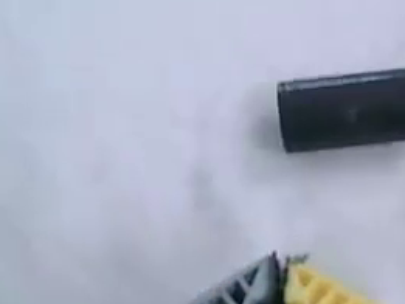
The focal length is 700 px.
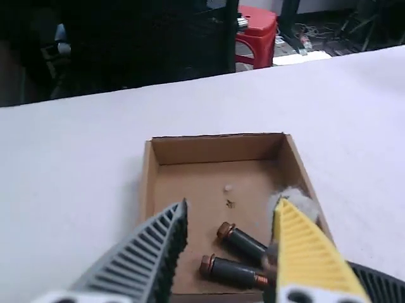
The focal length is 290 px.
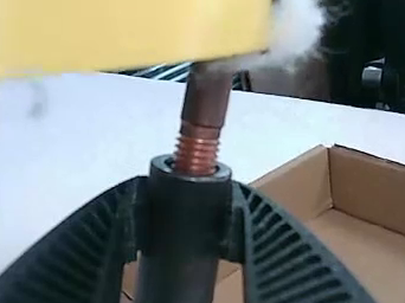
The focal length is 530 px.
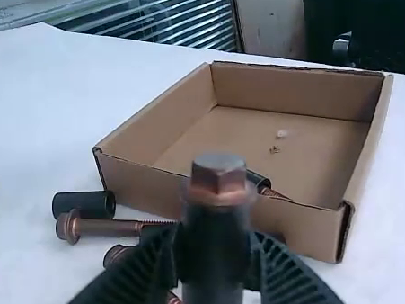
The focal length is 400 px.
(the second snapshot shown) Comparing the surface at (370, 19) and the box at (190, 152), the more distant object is the surface at (370, 19).
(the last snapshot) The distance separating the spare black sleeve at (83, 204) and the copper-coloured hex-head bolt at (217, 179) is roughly 6.4 inches.
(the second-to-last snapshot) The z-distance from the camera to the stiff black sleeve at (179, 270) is 4.9 inches.
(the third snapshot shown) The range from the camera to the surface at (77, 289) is 3.7 inches.
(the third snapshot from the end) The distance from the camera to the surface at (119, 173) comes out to 14.3 inches.
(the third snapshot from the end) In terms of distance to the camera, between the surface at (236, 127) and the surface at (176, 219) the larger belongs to the surface at (236, 127).
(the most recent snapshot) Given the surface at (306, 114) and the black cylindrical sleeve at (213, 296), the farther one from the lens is the surface at (306, 114).
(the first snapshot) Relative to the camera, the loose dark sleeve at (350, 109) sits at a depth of 6.7 inches.
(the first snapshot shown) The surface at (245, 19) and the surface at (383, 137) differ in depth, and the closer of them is the surface at (383, 137).
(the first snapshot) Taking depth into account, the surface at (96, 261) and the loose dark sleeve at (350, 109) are 3.0 inches apart.
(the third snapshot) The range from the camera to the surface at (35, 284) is 3.7 inches.
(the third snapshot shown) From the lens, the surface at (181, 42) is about 3.3 inches away.
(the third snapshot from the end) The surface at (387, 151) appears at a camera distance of 14.5 inches.
